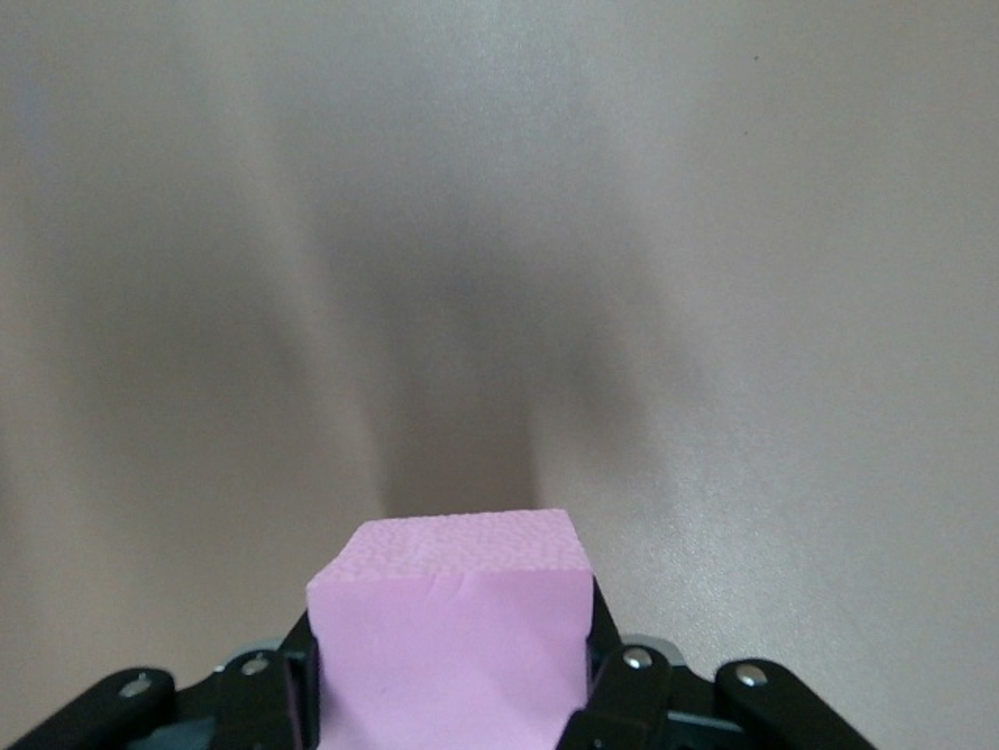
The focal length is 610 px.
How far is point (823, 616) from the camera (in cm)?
23.1
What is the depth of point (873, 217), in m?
0.230
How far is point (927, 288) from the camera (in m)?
0.226
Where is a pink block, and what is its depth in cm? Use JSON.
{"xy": [448, 617], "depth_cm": 11.9}
